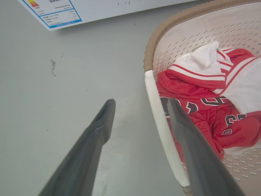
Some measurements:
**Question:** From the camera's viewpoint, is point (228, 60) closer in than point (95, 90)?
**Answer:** Yes.

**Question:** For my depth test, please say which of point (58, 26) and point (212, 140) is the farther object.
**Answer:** Point (58, 26).

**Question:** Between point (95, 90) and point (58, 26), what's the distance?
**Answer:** 0.161 meters.

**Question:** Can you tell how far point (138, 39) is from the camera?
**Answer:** 0.322 meters.

